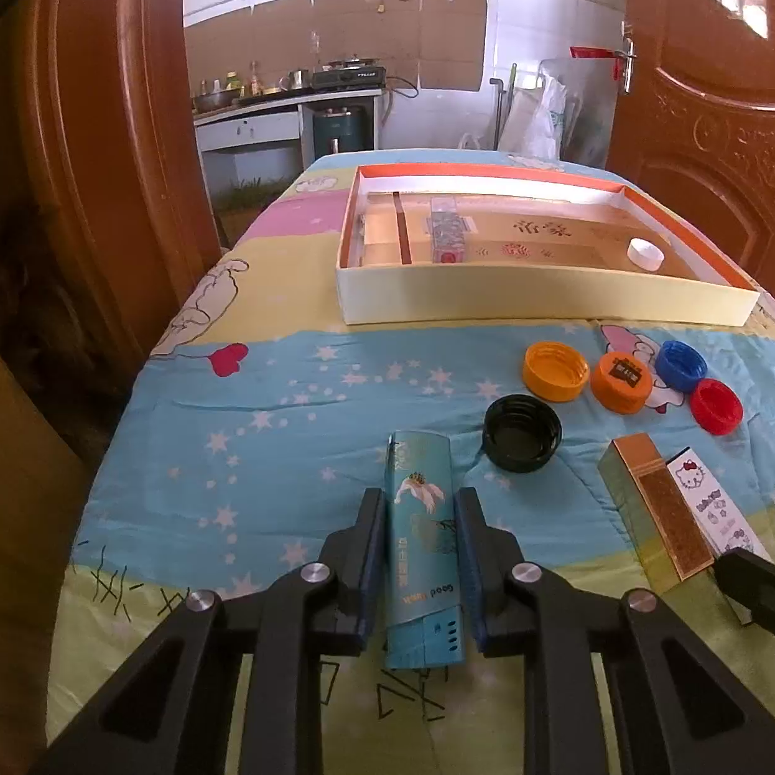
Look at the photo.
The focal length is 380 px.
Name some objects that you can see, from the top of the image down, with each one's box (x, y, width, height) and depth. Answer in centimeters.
white plastic bag: [499, 76, 67, 84], 113.4 cm
white Hello Kitty box: [336, 164, 423, 163], 25.2 cm
white bottle cap: [627, 238, 37, 34], 24.5 cm
blue bottle cap: [655, 340, 53, 54], 17.4 cm
orange bottle cap: [522, 341, 68, 61], 16.6 cm
orange bottle cap: [590, 352, 63, 63], 15.5 cm
red bottle cap: [689, 378, 54, 57], 15.7 cm
black bottle cap: [482, 394, 80, 79], 14.5 cm
brown box: [598, 433, 115, 160], 9.9 cm
white Hello Kitty box: [667, 448, 105, 114], 10.6 cm

